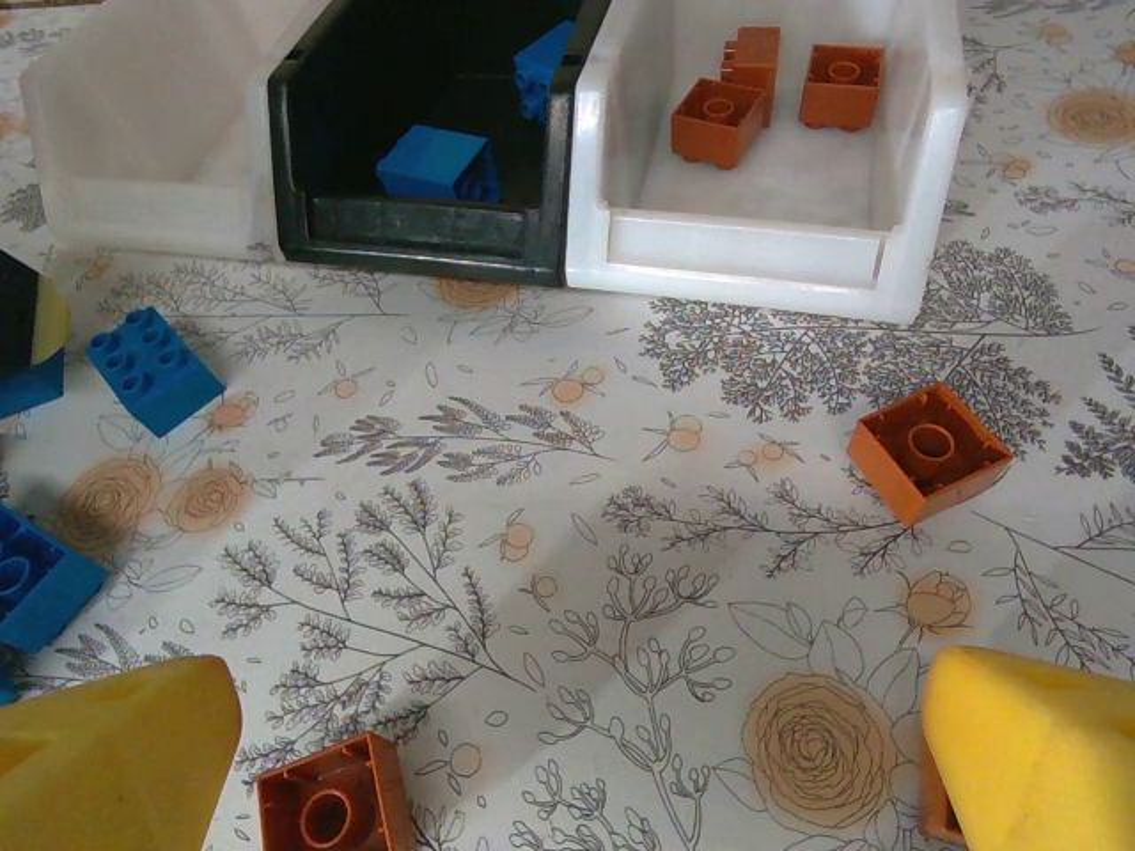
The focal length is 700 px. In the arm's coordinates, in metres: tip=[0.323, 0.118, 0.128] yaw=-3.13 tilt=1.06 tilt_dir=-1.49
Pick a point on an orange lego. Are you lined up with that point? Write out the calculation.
Orange lego: at (330, 807)
Where the gripper would land if it went straight down: (638, 798)
Error right in the image ≈ -0.078 m
Error up in the image ≈ -0.002 m
Image right, in the arm's axes = (cos(yaw), sin(yaw)) = (cos(-3.13), sin(-3.13)) = (-1.000, -0.012)
Image up, in the arm's axes = (-sin(yaw), cos(yaw)) = (0.012, -1.000)
Move = error right × image right + error up × image up = -0.078 × (-1.000, -0.012) + (-0.002) × (0.012, -1.000) = (0.078, 0.003) m
Goal = tip + move = (0.323, 0.118) + (0.078, 0.003) = (0.401, 0.121) m
Distance to move = √(0.078² + 0.003²) = 0.078 m
Lined up (within 0.02 m)? 0.078 ≥ 0.02, so no
